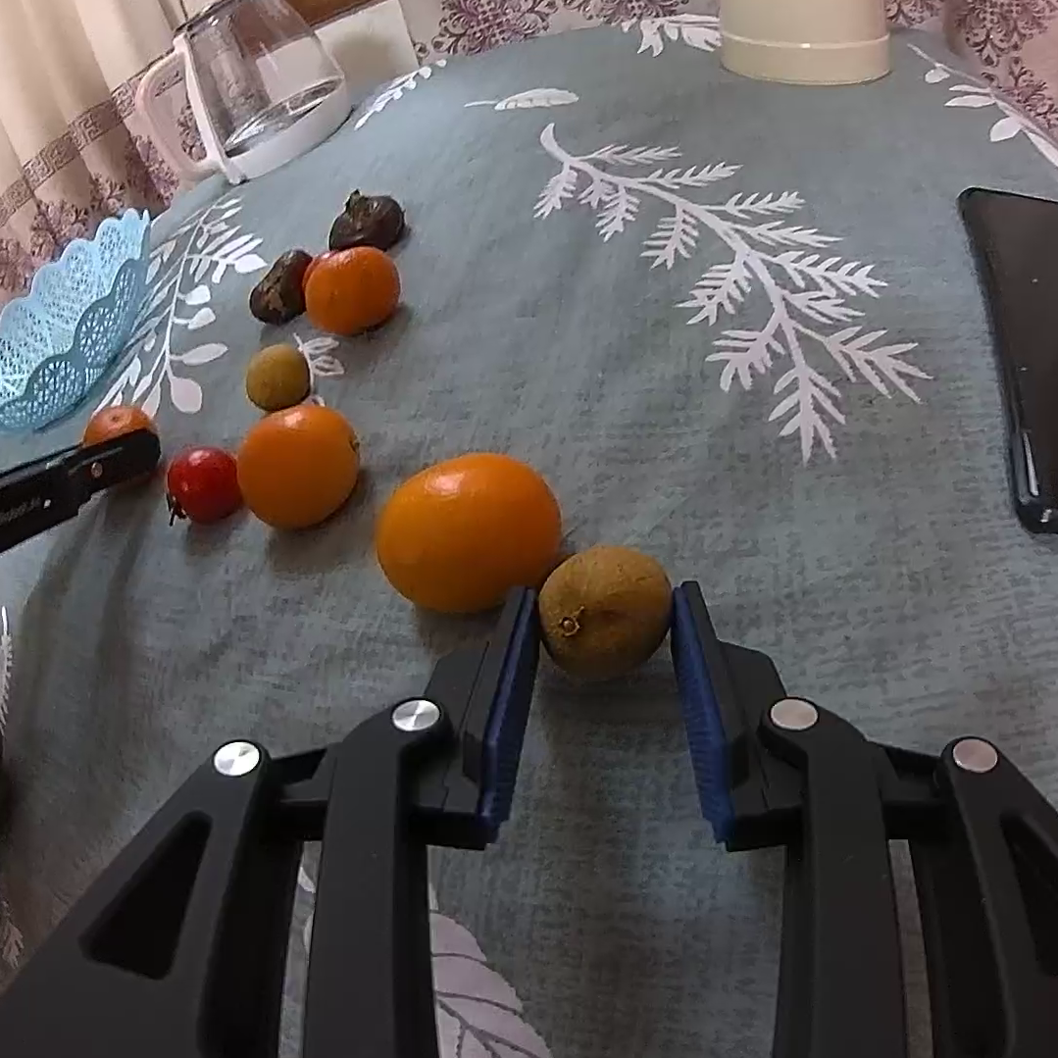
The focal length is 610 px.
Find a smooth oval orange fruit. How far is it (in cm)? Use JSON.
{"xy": [471, 528], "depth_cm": 12.9}
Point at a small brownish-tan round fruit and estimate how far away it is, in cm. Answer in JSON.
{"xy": [607, 598], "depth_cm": 11.1}
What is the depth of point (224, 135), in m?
0.454
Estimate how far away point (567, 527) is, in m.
0.158
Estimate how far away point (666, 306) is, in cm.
20.5
